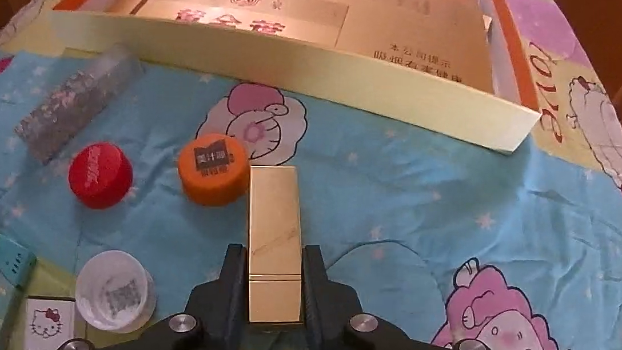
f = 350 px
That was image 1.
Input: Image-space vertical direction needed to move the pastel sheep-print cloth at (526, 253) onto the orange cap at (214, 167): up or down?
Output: Up.
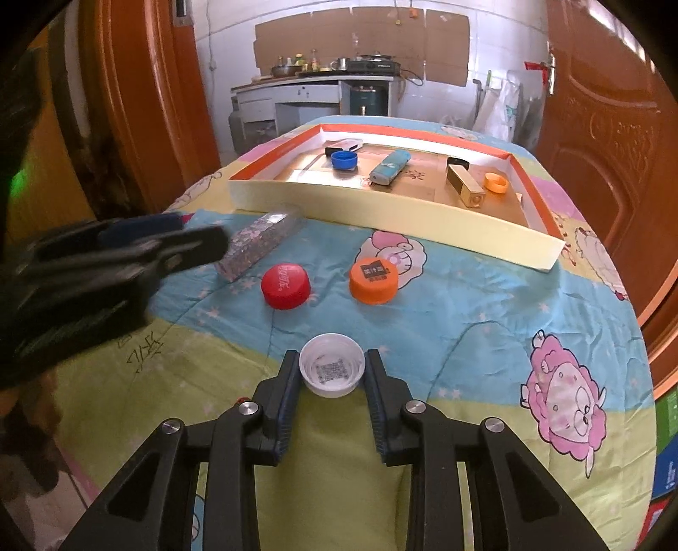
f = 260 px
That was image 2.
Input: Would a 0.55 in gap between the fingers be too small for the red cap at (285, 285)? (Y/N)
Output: Y.
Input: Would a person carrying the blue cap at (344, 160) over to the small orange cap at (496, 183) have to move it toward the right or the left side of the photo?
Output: Right.
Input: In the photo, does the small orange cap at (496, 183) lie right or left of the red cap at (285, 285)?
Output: Right.
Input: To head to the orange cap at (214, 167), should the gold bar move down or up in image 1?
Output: Up.
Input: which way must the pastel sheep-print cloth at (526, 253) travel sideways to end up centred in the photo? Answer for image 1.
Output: Left.
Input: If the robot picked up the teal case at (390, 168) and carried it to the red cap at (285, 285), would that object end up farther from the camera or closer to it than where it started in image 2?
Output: Closer.
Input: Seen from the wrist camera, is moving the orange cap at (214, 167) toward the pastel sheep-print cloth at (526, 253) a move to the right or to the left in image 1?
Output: Right.
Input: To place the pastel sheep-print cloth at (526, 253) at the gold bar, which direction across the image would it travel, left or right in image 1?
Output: Left.
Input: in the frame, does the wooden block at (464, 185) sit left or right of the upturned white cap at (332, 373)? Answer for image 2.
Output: Right.
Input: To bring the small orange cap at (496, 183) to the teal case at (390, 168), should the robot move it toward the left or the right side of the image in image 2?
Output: Left.
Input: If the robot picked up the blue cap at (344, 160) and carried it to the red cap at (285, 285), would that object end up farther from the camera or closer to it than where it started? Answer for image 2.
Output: Closer.
